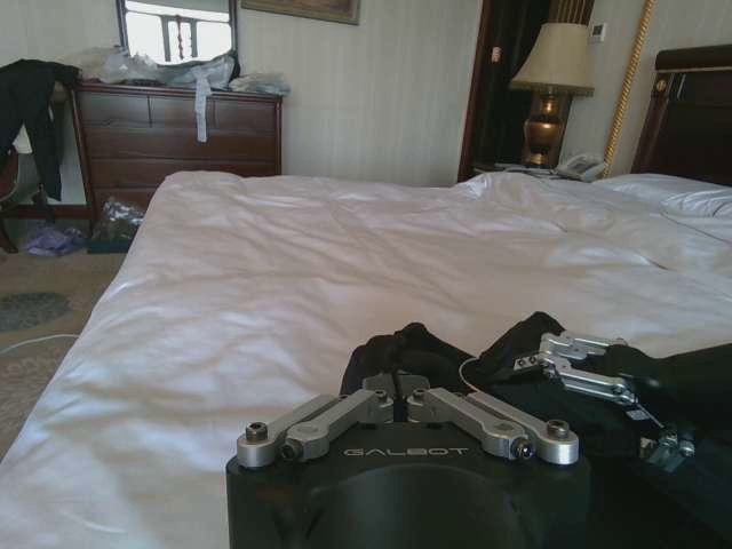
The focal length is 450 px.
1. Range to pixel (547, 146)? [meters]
2.528 m.
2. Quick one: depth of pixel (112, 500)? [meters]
0.312 m.
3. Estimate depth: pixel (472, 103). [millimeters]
3608 mm.
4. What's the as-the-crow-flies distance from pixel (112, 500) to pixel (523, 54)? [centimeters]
394.8 cm.
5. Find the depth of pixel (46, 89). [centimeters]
216.4 cm.
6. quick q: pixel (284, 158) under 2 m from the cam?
No.
